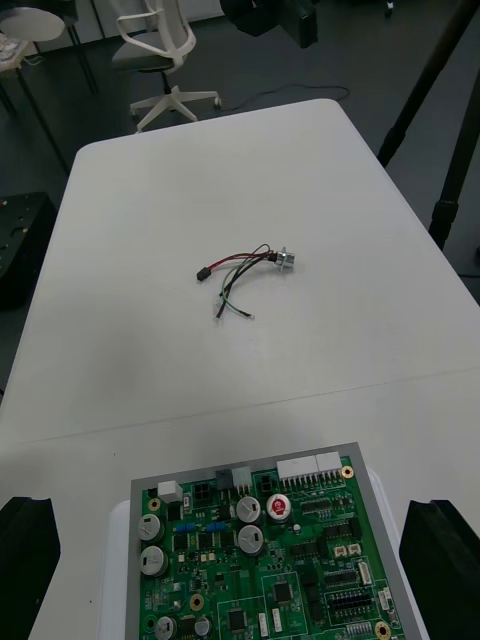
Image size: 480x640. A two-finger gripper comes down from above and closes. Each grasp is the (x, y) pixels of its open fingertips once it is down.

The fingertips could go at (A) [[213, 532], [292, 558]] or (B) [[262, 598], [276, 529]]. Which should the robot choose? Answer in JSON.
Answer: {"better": "A", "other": "slips"}

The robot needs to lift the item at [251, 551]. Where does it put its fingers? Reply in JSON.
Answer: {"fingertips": [[249, 577], [256, 510]]}

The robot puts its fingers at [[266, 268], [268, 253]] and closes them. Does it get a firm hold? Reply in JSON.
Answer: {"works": true}

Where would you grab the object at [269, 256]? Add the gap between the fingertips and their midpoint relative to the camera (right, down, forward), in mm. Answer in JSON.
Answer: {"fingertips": [[264, 270], [274, 249]], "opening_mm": 55, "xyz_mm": [61, -106, 685]}

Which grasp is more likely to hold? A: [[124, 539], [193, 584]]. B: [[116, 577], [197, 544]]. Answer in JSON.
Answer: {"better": "B", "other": "blocked"}

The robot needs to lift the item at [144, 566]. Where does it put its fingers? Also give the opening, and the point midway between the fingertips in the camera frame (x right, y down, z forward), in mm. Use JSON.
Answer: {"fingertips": [[149, 595], [165, 533]], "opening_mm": 40, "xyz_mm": [-57, 179, 287]}

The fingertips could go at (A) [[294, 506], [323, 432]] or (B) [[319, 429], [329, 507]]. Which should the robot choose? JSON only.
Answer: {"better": "B", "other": "blocked"}

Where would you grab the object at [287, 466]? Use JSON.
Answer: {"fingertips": [[303, 445], [315, 492]]}

